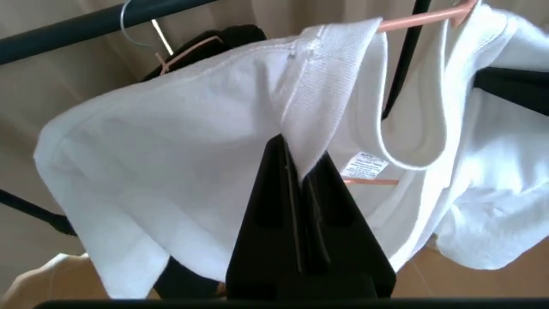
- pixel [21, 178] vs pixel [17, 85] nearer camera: Pixel [17, 85]
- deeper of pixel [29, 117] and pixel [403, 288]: Pixel [403, 288]
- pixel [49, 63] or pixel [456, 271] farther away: Pixel [456, 271]
